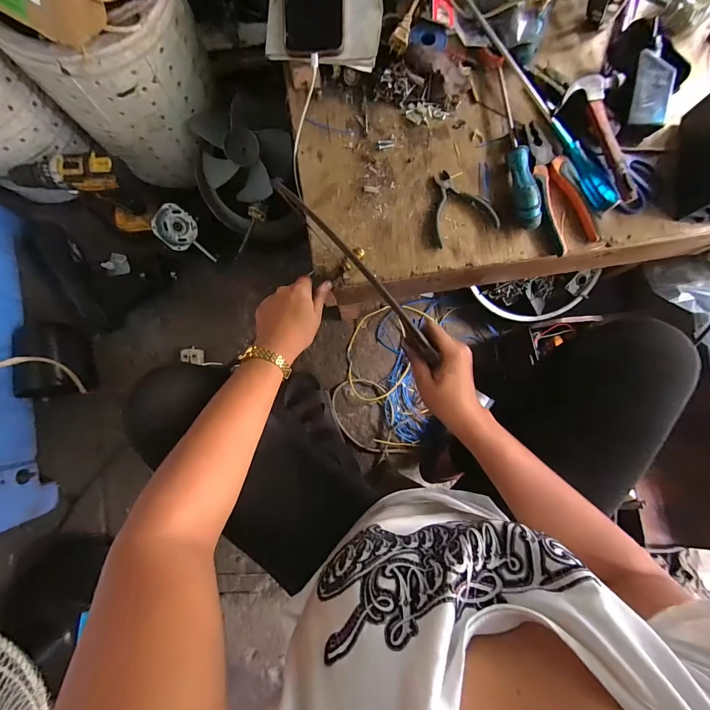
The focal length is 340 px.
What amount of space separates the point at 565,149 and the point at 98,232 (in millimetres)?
1051

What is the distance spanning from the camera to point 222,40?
31.99 inches

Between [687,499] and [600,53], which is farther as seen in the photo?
[687,499]

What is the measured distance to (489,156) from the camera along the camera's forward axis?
1.614 ft

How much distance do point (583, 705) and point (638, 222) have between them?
549 millimetres

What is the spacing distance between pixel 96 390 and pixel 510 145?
93.9 centimetres

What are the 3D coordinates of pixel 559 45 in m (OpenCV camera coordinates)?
(0.301, -0.455, 0.505)

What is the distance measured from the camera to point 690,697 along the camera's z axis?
168 mm

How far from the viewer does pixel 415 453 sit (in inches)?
30.48

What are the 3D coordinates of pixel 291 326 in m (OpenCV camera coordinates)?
(-0.078, -0.035, 0.417)

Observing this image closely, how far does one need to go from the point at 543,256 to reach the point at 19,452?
1.013m

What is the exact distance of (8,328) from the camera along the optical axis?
0.721 m

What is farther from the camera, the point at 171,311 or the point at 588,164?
the point at 171,311

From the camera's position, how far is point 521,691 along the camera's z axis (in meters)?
0.181

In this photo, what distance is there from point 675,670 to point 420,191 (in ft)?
1.675

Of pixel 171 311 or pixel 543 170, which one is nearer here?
pixel 543 170

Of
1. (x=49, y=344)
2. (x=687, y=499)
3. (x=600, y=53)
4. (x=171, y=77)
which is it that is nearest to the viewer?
(x=600, y=53)

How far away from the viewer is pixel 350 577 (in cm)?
24.1

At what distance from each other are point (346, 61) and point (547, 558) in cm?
59.3

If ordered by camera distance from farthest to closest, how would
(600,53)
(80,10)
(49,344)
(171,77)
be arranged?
(49,344)
(171,77)
(600,53)
(80,10)

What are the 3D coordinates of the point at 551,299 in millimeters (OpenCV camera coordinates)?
(421, -119, 736)

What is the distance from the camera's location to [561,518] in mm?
353

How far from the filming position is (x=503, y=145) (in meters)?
0.490
